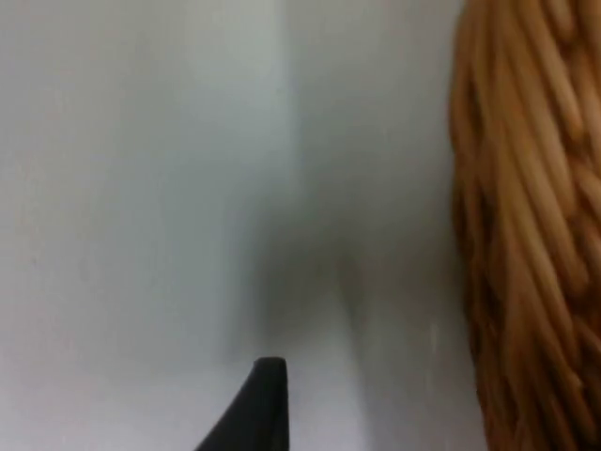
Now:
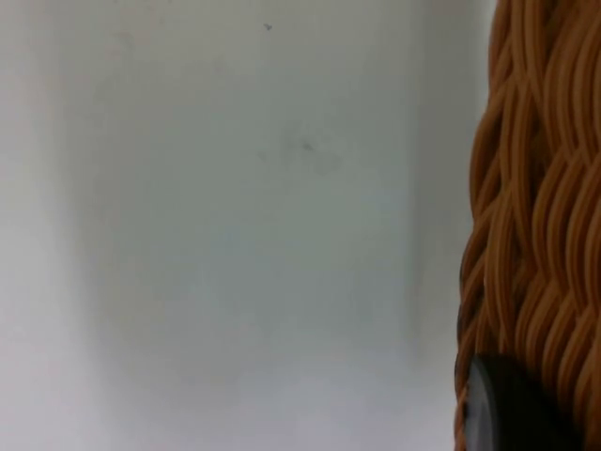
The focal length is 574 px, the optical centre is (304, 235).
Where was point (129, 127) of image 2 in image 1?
out of view
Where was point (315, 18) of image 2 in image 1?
out of view
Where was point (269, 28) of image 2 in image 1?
out of view
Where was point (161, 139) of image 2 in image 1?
out of view
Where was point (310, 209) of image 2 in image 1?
out of view
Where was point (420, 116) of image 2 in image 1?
out of view
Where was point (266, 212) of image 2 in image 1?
out of view
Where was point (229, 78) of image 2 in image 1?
out of view
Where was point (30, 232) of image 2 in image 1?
out of view
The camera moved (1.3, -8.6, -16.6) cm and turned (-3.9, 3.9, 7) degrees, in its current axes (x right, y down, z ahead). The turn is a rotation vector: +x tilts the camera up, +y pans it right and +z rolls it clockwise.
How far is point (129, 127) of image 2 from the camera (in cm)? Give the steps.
Match in image 1: out of view, so can't triangulate
Estimated depth ≈ 25.9 cm
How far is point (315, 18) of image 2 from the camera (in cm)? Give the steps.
Match in image 1: out of view, so can't triangulate
Estimated depth ≈ 28.2 cm
